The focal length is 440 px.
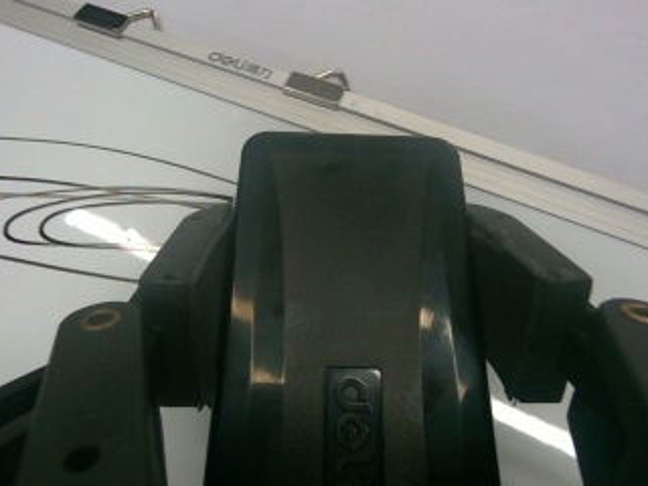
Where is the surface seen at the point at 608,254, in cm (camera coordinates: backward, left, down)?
(-12.4, -8.0, 0.3)

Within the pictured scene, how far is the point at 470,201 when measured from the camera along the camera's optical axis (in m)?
0.129

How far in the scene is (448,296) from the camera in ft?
0.258

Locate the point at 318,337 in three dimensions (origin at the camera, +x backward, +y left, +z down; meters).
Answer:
(-0.074, 0.001, 0.016)

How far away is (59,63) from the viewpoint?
0.145 meters

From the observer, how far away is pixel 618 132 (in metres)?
0.152

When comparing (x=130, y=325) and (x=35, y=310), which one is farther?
(x=35, y=310)

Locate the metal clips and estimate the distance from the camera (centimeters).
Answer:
(316, 86), 13.8 centimeters

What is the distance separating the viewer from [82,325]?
0.066 metres

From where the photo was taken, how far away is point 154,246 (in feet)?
0.393

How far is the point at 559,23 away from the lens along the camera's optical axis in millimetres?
173

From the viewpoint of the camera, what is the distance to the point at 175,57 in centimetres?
14.5

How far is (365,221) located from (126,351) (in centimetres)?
4.6

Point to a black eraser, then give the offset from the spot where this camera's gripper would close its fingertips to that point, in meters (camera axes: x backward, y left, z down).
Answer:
[351,304], offset (0.037, 0.001, 0.004)

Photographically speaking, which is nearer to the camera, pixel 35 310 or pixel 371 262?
pixel 371 262

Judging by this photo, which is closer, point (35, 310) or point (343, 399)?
point (343, 399)

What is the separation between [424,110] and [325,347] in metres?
0.108

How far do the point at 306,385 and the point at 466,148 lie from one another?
93 millimetres
